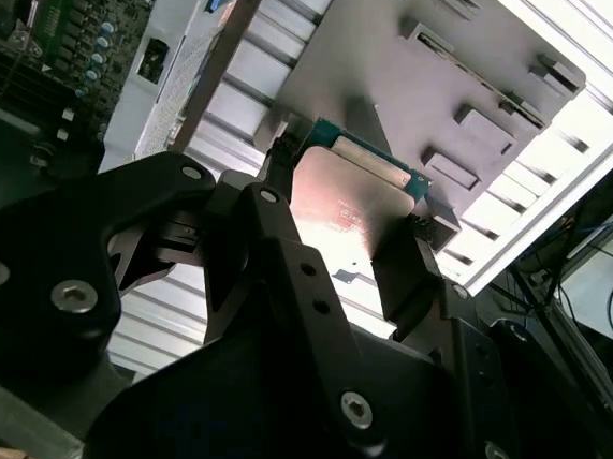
How distant is the point at (x=141, y=300) from the point at (x=114, y=172) (cm)? Digits only.
45
Where in the image can you see the cpu?
(x=351, y=206)
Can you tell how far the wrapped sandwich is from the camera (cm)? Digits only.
not in view
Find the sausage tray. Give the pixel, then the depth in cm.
no sausage tray in this image
